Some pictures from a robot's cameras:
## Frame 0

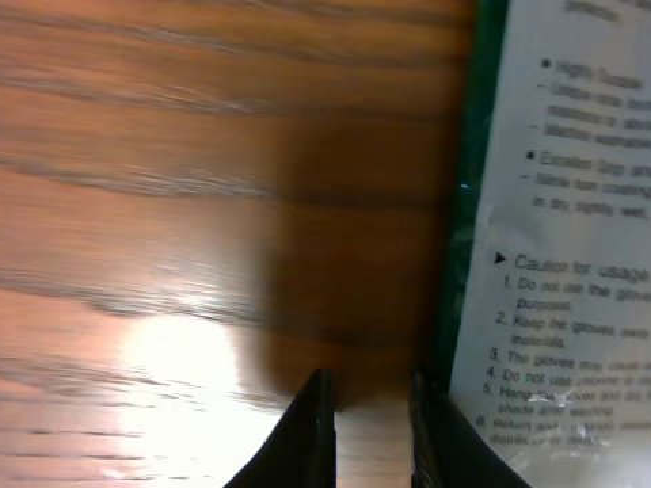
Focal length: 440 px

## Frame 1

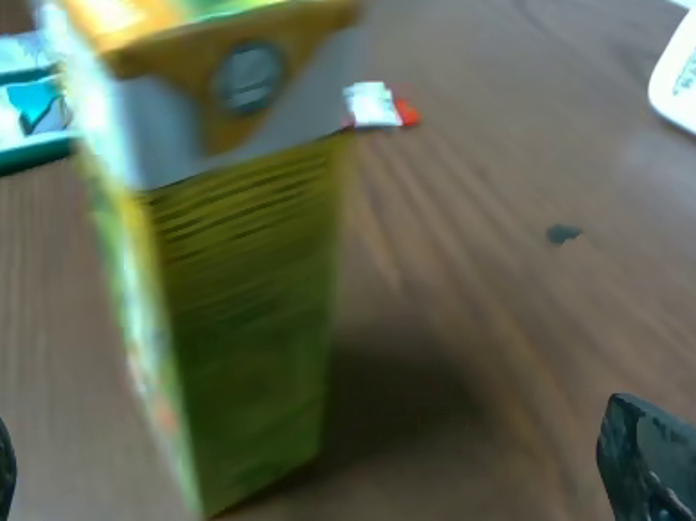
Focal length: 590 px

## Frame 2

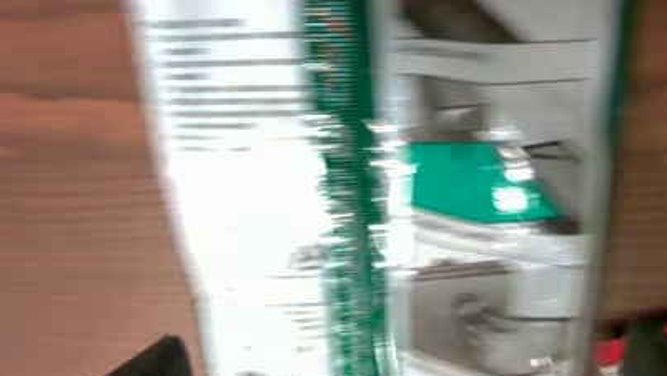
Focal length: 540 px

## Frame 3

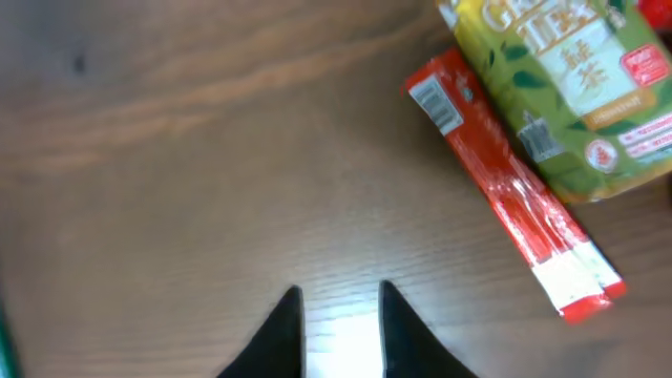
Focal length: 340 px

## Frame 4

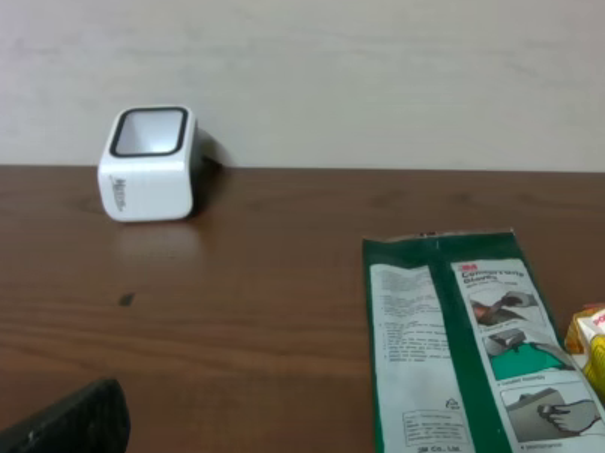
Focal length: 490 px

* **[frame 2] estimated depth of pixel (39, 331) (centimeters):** 23.6
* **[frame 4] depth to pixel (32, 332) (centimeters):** 38.5
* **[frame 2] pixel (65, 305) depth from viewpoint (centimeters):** 22.6
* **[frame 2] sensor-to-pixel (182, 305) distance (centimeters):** 21.0
